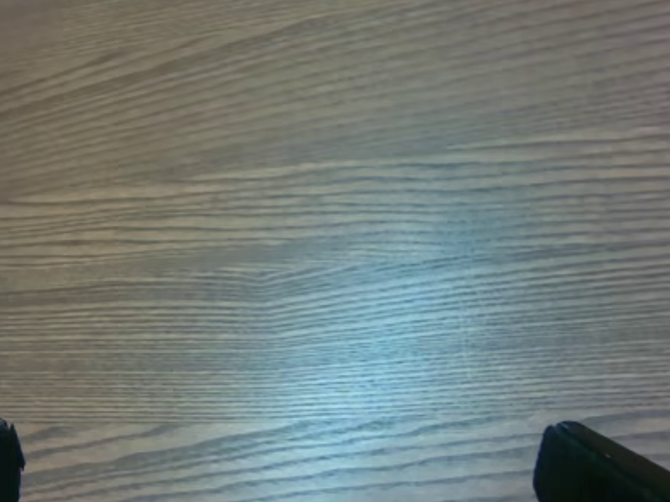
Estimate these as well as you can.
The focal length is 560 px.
Input: Estimate the camera's range to point (439, 307).
1. 83 mm
2. 165 mm
3. 329 mm
4. 655 mm
Output: 3
Input: 300 mm — is point (379, 143) closer than that to the camera?
1. Yes
2. No
Output: 2
Input: Depth reading at point (333, 233)?
1. 352 mm
2. 903 mm
3. 564 mm
4. 220 mm
Output: 1
Input: Report the depth value at point (155, 369).
1. 188 mm
2. 105 mm
3. 602 mm
4. 337 mm
Output: 4
Input: From where this photo was taken, how far away is point (513, 239)?
1. 74 mm
2. 337 mm
3. 158 mm
Output: 2
Input: the camera and point (233, 439) less than 210 mm apart?
1. Yes
2. No
Output: 2
Input: What distance separates point (353, 197) from the camera?
1. 204 mm
2. 1104 mm
3. 358 mm
4. 628 mm
Output: 3
